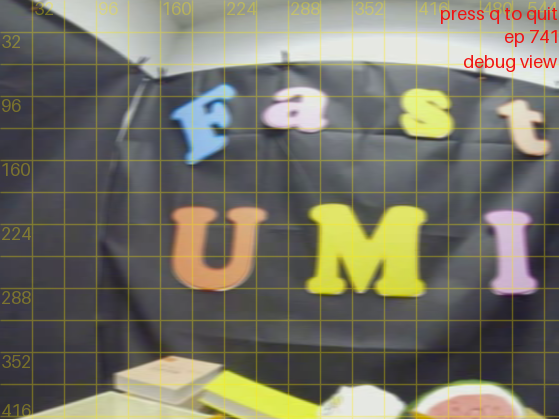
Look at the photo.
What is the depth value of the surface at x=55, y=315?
The distance between the lens and the surface at x=55, y=315 is 92.1 centimetres.
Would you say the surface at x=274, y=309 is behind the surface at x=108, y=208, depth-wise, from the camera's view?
No.
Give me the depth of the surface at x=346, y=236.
Looking through the camera, the surface at x=346, y=236 is about 106.3 centimetres away.
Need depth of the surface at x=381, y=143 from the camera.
The surface at x=381, y=143 has a depth from the camera of 114.1 centimetres.
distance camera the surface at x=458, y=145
In this image, the depth of the surface at x=458, y=145 is roughly 109.6 centimetres.
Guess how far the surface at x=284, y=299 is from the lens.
The distance between the lens and the surface at x=284, y=299 is 102.4 centimetres.
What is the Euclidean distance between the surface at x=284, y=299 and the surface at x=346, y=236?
The surface at x=346, y=236 lies at a distance from the surface at x=284, y=299 of about 30.2 centimetres.
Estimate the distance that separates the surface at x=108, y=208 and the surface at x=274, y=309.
The vector from the surface at x=108, y=208 to the surface at x=274, y=309 has a length of 78.1 centimetres.
